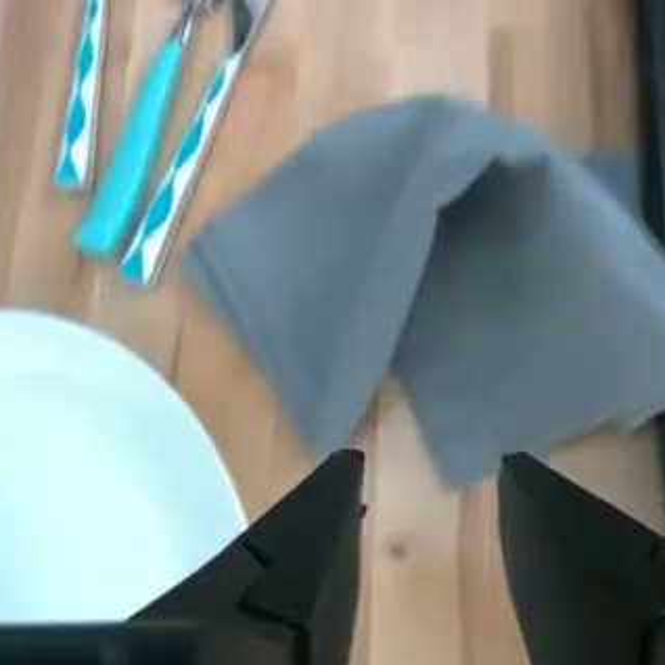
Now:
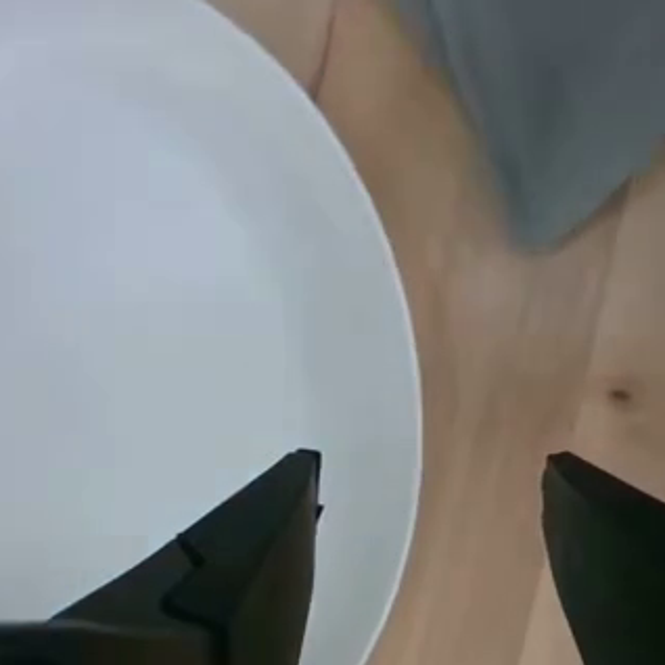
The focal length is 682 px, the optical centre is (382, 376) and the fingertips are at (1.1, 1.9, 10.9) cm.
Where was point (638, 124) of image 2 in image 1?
[370, 338]
